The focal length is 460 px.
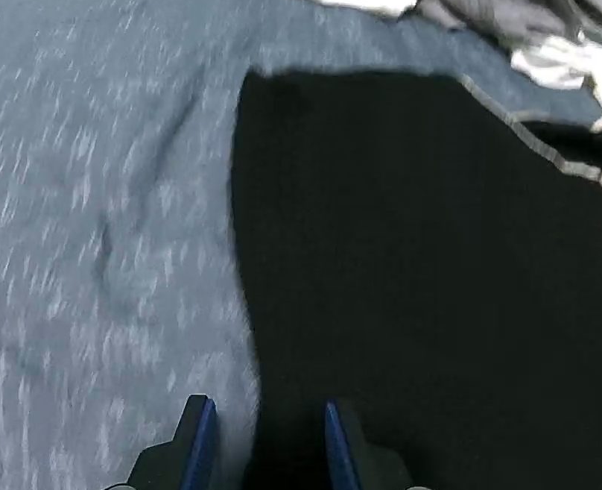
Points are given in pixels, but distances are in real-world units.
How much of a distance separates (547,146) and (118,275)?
23.1 centimetres

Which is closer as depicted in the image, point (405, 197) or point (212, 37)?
point (405, 197)

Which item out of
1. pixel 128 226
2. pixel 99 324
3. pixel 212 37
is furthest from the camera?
pixel 212 37

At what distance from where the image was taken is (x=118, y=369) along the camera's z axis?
133 mm

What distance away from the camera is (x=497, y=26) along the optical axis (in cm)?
32.9

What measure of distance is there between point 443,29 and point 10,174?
0.337m

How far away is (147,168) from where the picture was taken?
0.184 meters

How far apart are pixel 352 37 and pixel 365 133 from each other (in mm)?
136

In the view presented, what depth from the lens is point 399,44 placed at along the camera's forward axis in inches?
11.97

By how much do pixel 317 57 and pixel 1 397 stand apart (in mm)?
244

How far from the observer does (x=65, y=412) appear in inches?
4.75

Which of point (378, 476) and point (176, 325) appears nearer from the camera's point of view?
point (378, 476)

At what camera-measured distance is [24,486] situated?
10.4 centimetres

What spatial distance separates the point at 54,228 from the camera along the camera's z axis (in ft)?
0.519

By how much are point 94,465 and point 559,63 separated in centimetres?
42.7

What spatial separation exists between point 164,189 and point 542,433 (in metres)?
0.173

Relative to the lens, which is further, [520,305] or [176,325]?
[520,305]

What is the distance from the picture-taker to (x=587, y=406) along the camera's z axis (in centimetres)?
14.9

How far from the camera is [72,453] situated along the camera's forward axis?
0.374ft

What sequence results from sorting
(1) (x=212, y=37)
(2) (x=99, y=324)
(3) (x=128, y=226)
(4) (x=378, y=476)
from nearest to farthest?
1. (4) (x=378, y=476)
2. (2) (x=99, y=324)
3. (3) (x=128, y=226)
4. (1) (x=212, y=37)

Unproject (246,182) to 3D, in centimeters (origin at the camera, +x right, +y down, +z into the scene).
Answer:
(-2.1, -2.5, 17.9)

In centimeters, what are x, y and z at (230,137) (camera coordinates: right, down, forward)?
(-3.1, -4.9, 20.4)

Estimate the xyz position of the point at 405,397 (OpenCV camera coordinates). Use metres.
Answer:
(0.034, 0.048, 0.140)
